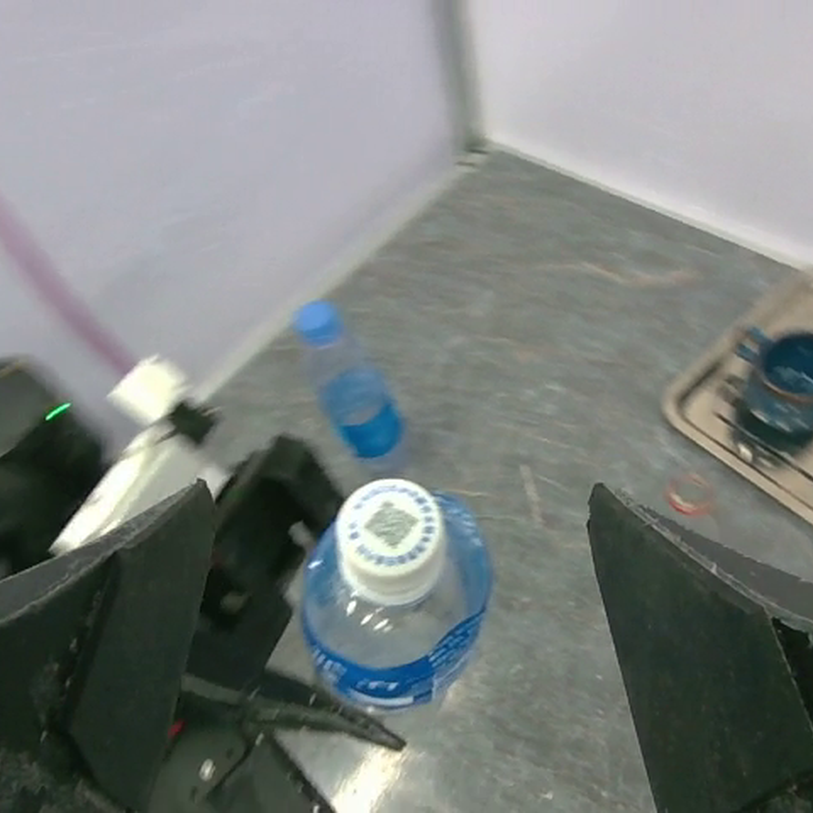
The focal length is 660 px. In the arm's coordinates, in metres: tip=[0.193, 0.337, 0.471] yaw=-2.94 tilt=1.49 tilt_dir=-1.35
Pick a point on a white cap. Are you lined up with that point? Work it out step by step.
White cap: pixel (390, 529)
Going straight down, the gripper lands at: (434, 570)
Error right in the image ≈ -0.011 m
Error up in the image ≈ 0.011 m
Image right, in the arm's axes = (cos(yaw), sin(yaw)) = (cos(-2.94), sin(-2.94)) = (-0.980, -0.200)
Image up, in the arm's axes = (-sin(yaw), cos(yaw)) = (0.200, -0.980)
Move = error right × image right + error up × image up = -0.011 × (-0.980, -0.200) + 0.011 × (0.200, -0.980) = (0.013, -0.009) m
New position = tip + move = (0.193, 0.337) + (0.013, -0.009) = (0.206, 0.328) m
Distance to move = √(0.013² + (-0.009)²) = 0.016 m
Lined up (within 0.02 m)? 0.016 < 0.02, so yes
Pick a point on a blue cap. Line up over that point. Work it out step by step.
Blue cap: pixel (319, 326)
Going straight down, the gripper lands at: (434, 570)
Error right in the image ≈ -0.115 m
Error up in the image ≈ 0.281 m
Image right, in the arm's axes = (cos(yaw), sin(yaw)) = (cos(-2.94), sin(-2.94)) = (-0.980, -0.200)
Image up, in the arm's axes = (-sin(yaw), cos(yaw)) = (0.200, -0.980)
Move = error right × image right + error up × image up = -0.115 × (-0.980, -0.200) + 0.281 × (0.200, -0.980) = (0.169, -0.252) m
New position = tip + move = (0.193, 0.337) + (0.169, -0.252) = (0.362, 0.085) m
Distance to move = √(0.169² + (-0.252)²) = 0.303 m
Already lined up (within 0.02 m)? 0.303 ≥ 0.02, so no
